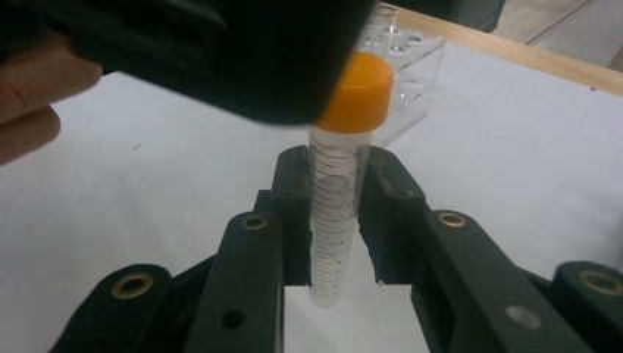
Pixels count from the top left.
The distance between the camera and the point at (193,169) comes out to 26.2 cm.
In this image, the depth of the point at (162,205) is roughly 23.9 cm.
Measured point to point, the point at (501,43) and the point at (162,205) are 46.2 cm apart.
Out of the point at (135,262) and the point at (177,286), the one further from the camera is the point at (135,262).
A string stretched from the point at (177,286) to the point at (193,169) would measure 21.1 cm.
Looking at the point at (501,43) and the point at (600,175), the one further back is the point at (501,43).
